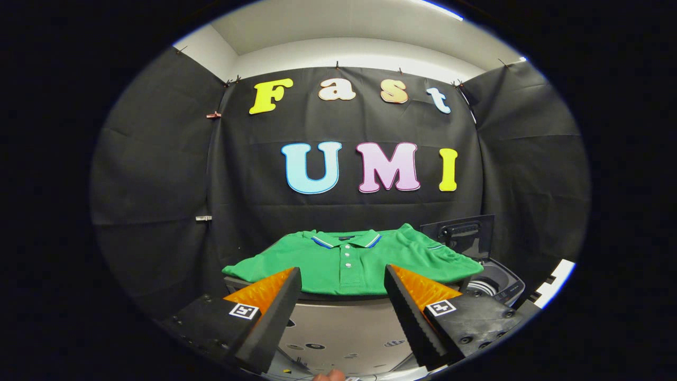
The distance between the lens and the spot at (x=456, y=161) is 966 millimetres.
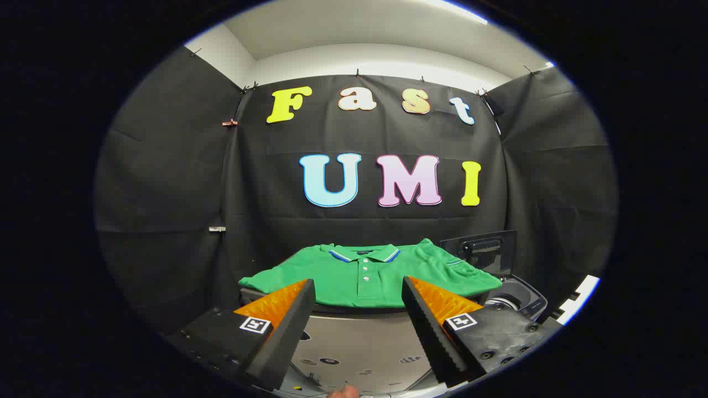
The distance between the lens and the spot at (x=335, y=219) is 943 millimetres.
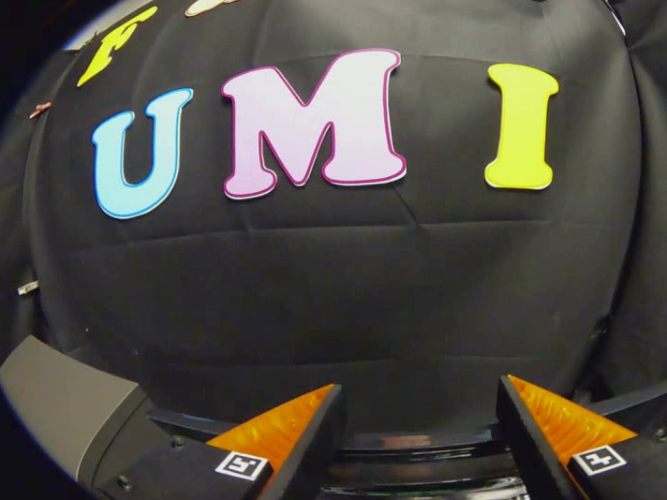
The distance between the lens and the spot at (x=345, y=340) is 616 millimetres.
